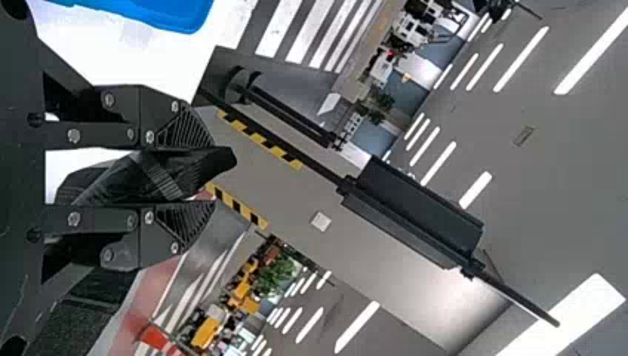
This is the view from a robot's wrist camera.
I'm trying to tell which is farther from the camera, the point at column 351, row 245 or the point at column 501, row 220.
The point at column 501, row 220

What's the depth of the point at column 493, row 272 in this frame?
Roughly 2.70m

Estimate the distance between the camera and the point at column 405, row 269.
Roughly 2.47m

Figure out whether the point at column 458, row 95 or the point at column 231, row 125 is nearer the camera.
The point at column 231, row 125

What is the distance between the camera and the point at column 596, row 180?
Roughly 2.33m

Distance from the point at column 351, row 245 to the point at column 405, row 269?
Roughly 0.44m

